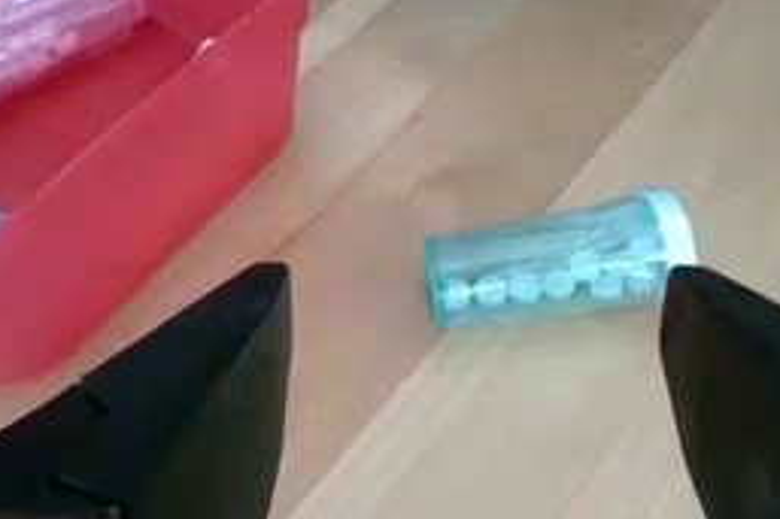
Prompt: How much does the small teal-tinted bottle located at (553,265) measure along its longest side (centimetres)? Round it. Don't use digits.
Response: seven centimetres

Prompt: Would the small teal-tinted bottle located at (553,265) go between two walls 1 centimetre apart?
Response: no

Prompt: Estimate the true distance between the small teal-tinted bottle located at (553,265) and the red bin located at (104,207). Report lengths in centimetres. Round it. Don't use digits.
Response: eleven centimetres

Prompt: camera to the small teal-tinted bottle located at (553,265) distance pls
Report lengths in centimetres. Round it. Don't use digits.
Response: twenty-four centimetres

